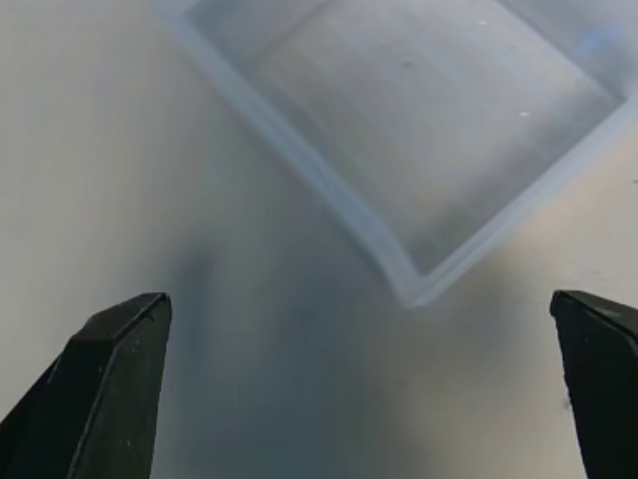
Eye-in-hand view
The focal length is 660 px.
**Question:** What's the range from the camera to point 301,399? Tell me briefly.
**Answer:** Looks like 170 mm.

**Question:** Determine the distance from point 301,399 to point 183,224. Tell me briefly.
**Answer:** About 62 mm apart.

**Question:** what depth is point 627,257 at
Answer in a sentence.
**Answer:** The camera is 174 mm from point 627,257.

**Question:** Taking 110 mm as the threshold, is point 244,249 beyond it from the camera? (Y/N)
**Answer:** Y

